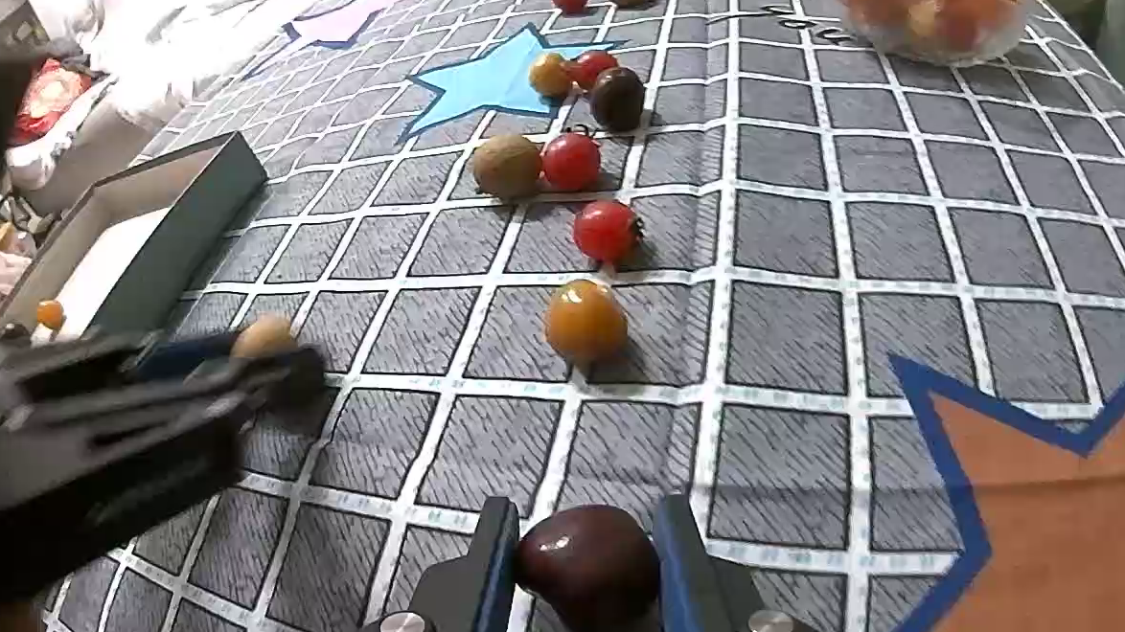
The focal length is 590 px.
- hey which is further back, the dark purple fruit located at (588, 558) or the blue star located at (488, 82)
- the blue star
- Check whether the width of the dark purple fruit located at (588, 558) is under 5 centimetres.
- yes
